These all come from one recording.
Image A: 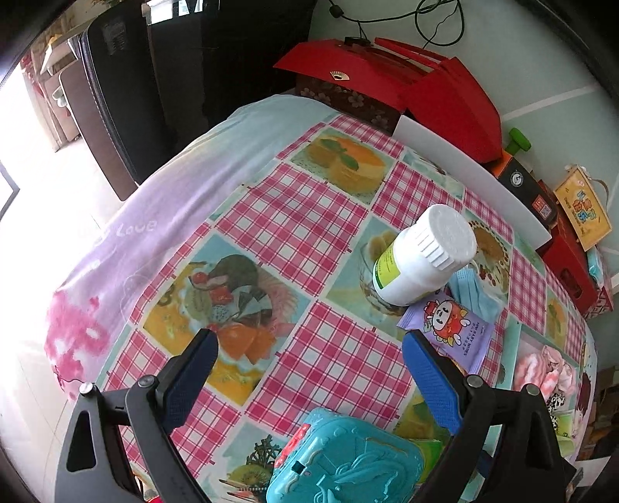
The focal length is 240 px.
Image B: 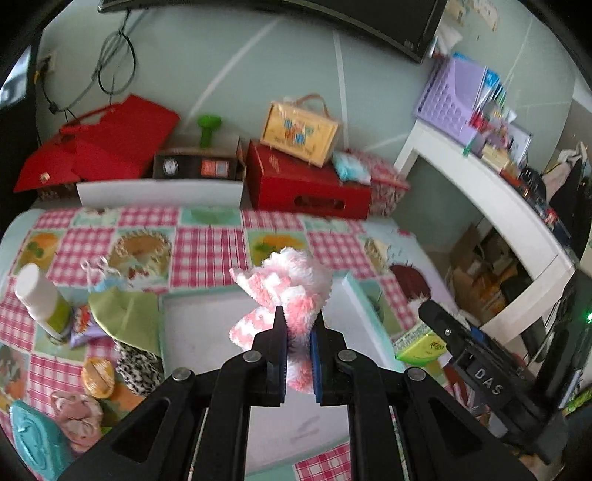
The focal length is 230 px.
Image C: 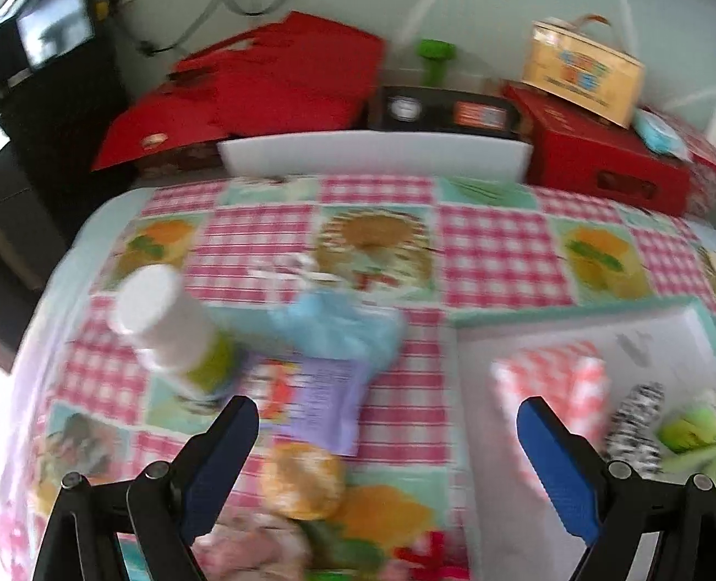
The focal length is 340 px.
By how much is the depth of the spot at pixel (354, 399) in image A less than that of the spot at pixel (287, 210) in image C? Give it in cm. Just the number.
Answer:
16.1
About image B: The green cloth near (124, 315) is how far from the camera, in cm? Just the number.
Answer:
19.4
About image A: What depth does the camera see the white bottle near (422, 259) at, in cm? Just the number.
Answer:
15.7
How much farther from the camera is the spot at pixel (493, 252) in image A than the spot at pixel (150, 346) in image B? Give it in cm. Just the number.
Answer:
8.5
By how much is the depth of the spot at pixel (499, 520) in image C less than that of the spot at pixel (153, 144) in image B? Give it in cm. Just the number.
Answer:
22.7
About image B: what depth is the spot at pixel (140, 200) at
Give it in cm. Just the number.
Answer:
39.3
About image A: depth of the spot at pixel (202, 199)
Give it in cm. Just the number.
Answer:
23.6
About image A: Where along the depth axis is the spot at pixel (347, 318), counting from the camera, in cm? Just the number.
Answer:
21.5
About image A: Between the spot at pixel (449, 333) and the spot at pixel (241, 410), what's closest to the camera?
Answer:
spot at pixel (241, 410)
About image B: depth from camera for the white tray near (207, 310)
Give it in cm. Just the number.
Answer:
28.2
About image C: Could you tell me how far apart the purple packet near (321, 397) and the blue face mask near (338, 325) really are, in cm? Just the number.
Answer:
5.7
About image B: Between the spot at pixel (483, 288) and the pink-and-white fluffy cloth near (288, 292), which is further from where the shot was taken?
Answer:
spot at pixel (483, 288)
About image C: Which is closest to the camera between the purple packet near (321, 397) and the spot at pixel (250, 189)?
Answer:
purple packet near (321, 397)
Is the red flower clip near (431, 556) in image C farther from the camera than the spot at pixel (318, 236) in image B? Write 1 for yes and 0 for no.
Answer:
0
